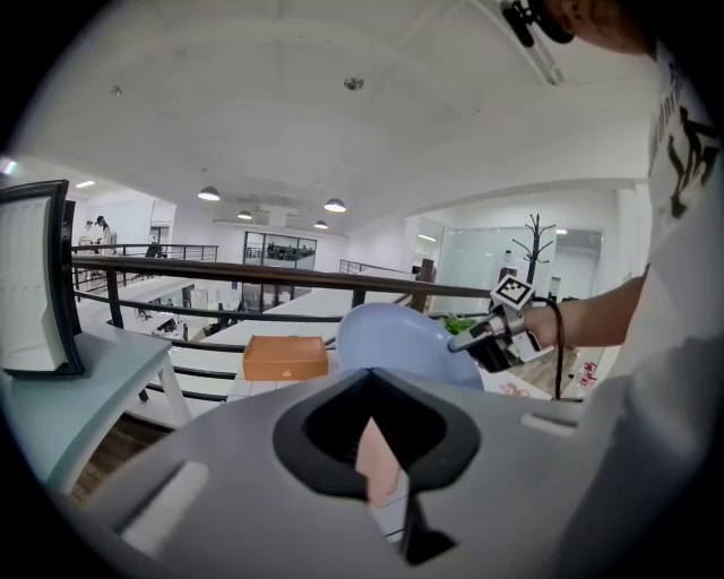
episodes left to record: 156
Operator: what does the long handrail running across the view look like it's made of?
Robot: the top rail looks like dark brown wood.
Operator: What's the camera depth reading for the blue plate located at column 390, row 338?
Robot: around 1.0 ft
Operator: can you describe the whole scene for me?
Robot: it's a bright indoor space with white walls and ceiling, hanging dome lamps and a railing that overlooks a lower area. a person in a white top stands on the right, with a device and a black-and-white marker on their hand, next to a round pale blue dish. there's also an orange-brown box near the railing and a pale table on the left.
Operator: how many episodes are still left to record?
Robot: there are 156 episodes left to record.
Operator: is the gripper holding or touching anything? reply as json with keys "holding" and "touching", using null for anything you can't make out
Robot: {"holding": null, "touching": null}
